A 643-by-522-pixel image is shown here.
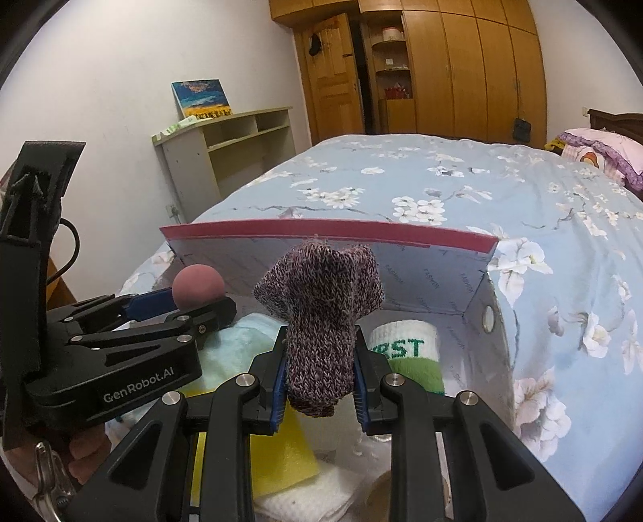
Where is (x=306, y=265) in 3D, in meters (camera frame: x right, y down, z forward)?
(-0.005, -0.001, 0.088)

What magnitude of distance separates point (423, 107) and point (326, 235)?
9.188 ft

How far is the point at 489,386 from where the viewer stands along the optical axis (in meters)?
0.113

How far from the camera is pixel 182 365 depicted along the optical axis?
8.7 centimetres

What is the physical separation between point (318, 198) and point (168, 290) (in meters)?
0.317

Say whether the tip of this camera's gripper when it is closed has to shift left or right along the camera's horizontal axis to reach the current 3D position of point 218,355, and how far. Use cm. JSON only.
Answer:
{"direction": "left", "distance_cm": 6.3}

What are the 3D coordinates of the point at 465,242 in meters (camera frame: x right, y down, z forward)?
(0.085, -0.016, 0.130)

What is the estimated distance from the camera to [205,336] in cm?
12.9

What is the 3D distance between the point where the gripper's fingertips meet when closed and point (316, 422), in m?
0.056

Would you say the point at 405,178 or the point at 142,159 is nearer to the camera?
the point at 405,178

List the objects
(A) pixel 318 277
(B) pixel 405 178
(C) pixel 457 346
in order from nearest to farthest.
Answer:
(A) pixel 318 277 < (C) pixel 457 346 < (B) pixel 405 178

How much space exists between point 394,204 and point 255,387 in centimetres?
35.9

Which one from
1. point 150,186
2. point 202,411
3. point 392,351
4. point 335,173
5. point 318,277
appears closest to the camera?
point 202,411

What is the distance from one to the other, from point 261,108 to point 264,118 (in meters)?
0.472

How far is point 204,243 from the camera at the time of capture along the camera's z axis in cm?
20.2

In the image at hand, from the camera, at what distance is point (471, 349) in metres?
0.152

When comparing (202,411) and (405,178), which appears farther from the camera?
(405,178)

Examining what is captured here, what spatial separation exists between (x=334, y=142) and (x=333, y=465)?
3.859ft

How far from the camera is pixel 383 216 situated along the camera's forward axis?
1.119ft

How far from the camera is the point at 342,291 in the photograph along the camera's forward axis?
89mm

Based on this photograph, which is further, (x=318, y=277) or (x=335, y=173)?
(x=335, y=173)

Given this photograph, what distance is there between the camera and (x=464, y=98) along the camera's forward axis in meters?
1.830

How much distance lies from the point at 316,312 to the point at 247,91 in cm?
250.3

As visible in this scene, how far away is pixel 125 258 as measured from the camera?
1.087m

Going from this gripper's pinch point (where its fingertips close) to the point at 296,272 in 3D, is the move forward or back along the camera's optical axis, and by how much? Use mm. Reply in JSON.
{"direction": "back", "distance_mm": 39}

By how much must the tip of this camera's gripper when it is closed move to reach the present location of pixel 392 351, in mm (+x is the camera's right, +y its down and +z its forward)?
(40, 11, 6)

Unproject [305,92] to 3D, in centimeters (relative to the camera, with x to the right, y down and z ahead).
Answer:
(-22.8, -244.0, 276.7)
